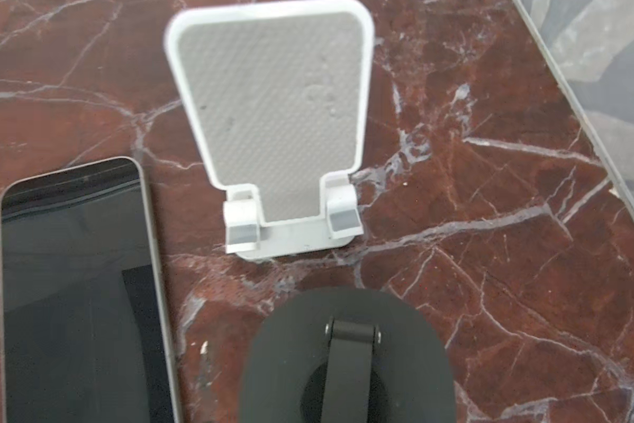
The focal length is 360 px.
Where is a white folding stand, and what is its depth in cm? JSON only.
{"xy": [269, 65], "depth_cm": 11.9}
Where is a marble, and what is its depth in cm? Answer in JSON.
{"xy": [1, 77], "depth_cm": 21.5}
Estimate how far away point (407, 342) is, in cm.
13.6
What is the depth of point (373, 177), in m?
0.206
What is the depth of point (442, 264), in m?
0.192
